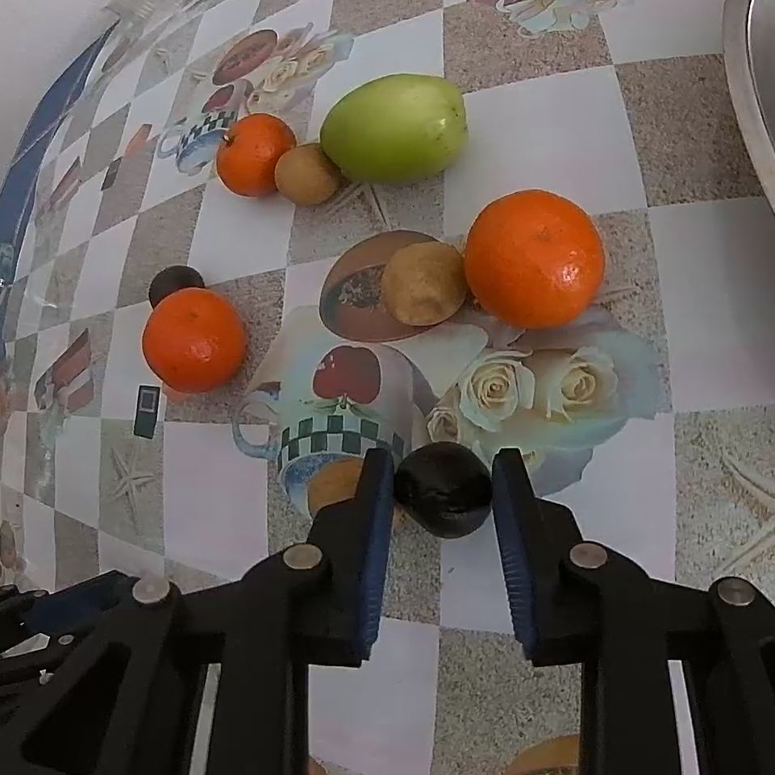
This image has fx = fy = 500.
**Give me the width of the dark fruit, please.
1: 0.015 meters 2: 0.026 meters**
2: 0.026 meters

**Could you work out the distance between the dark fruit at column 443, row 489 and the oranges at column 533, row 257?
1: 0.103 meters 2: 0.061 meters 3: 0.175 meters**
2: 0.061 meters

